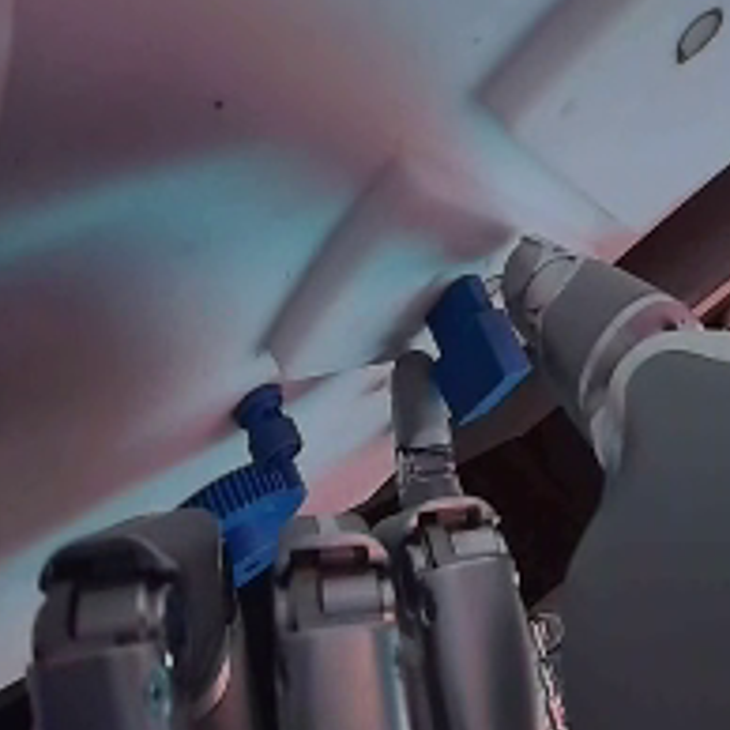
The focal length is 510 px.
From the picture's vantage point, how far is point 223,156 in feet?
0.246

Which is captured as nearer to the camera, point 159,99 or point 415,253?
point 159,99

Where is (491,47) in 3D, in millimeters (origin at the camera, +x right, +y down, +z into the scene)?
(19, -44, 81)

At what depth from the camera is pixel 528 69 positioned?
85mm

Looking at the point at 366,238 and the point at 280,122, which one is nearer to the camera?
the point at 280,122

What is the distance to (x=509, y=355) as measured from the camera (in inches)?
4.77

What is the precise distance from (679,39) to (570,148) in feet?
0.101

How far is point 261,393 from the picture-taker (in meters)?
0.140

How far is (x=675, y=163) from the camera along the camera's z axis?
5.55 inches

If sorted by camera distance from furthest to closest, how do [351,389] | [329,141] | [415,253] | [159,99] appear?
1. [351,389]
2. [415,253]
3. [329,141]
4. [159,99]

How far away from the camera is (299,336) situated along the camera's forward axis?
0.117m

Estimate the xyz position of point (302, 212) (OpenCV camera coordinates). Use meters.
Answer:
(-0.012, -0.022, 0.094)

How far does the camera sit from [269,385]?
0.141 meters

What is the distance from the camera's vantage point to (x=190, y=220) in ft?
0.265

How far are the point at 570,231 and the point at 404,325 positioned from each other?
0.202 ft

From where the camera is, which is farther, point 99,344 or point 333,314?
point 333,314

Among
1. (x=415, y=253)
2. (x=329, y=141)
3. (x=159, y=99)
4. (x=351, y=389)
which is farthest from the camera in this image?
(x=351, y=389)

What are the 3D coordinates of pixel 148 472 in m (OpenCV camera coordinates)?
(-0.060, 0.021, 0.136)

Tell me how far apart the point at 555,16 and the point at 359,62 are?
0.117 feet

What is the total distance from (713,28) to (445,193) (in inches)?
2.56

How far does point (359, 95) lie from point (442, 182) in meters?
0.028

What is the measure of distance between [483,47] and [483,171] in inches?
1.21

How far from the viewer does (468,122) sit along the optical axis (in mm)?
95
